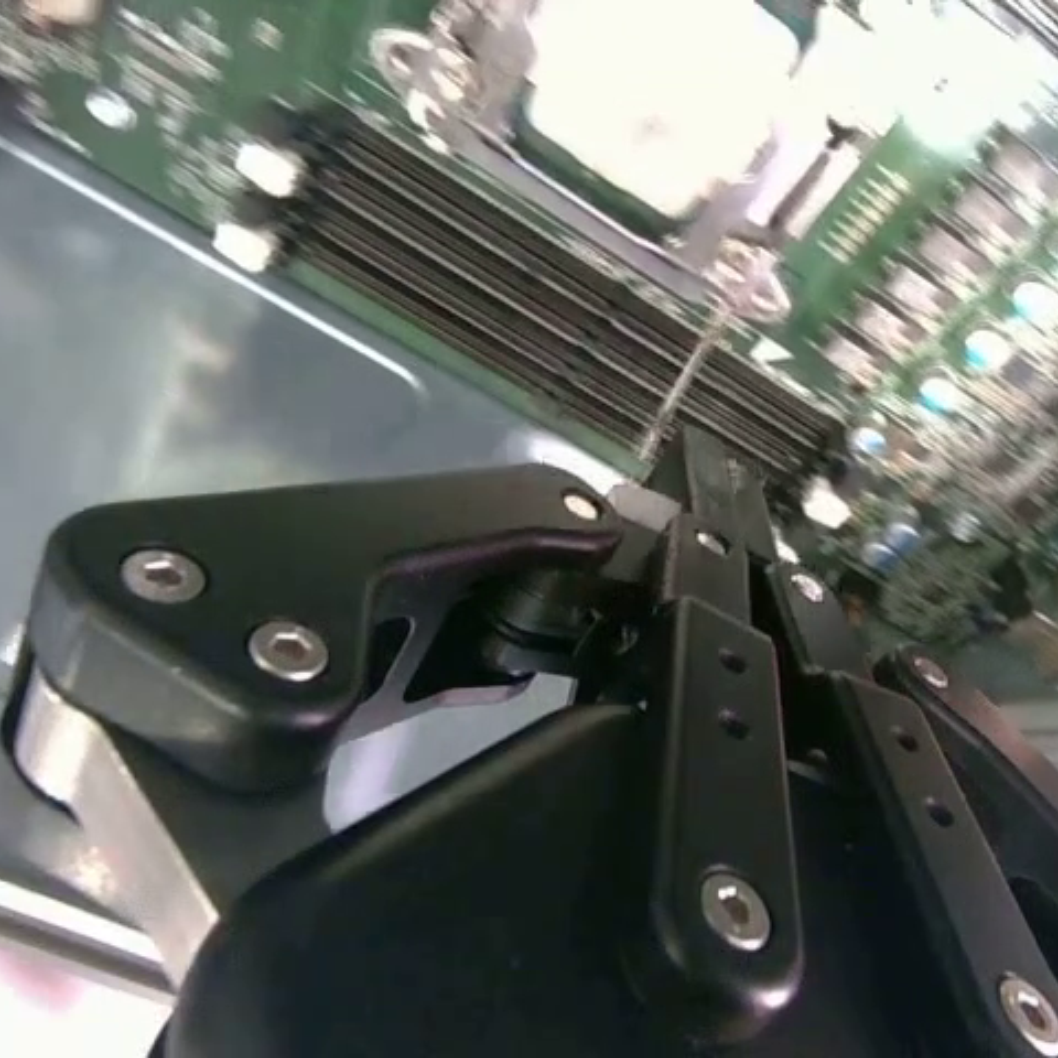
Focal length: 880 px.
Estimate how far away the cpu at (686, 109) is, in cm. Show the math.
True size ≈ 5.0 cm
Edge pixels: (527, 109), (776, 109)
Size in pixels = 776 - 527 = 249 px
Depth = focal length · true size / size in pixels = 880 · 5.0 / 249 = 17.7 cm
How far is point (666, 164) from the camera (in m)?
0.18
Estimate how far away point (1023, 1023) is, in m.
0.06
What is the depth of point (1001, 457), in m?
0.22
